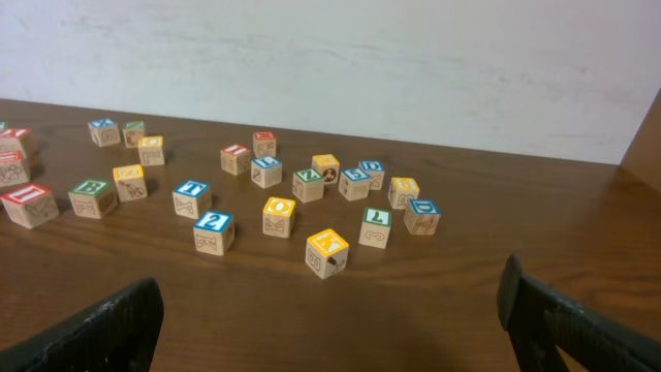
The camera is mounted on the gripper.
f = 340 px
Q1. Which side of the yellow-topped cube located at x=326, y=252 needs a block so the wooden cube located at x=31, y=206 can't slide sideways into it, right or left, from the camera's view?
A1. left

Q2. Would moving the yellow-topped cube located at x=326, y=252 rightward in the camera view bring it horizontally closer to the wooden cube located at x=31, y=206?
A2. no

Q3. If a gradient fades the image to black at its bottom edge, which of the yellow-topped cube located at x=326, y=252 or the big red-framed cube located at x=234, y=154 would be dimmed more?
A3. the yellow-topped cube

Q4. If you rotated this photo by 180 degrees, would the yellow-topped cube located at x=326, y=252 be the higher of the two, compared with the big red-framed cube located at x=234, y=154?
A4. yes

